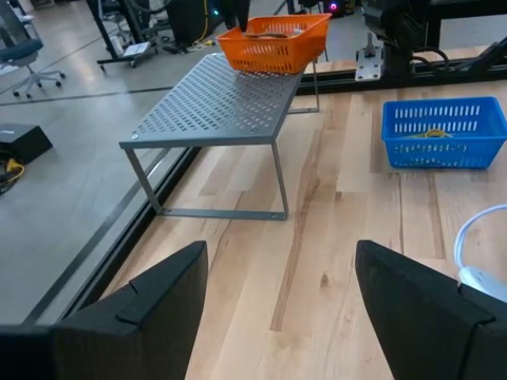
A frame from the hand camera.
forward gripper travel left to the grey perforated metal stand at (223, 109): 38.1 centimetres.
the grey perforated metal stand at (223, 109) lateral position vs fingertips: 5.2 centimetres to the left.
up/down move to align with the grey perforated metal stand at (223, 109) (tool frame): 0.4 centimetres up.
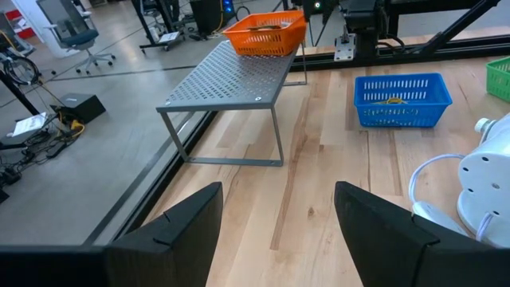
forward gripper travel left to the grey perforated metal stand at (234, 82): 38.1 centimetres.
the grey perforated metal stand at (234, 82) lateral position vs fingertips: 5.2 centimetres to the left.
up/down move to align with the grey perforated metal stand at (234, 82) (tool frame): 0.4 centimetres up.
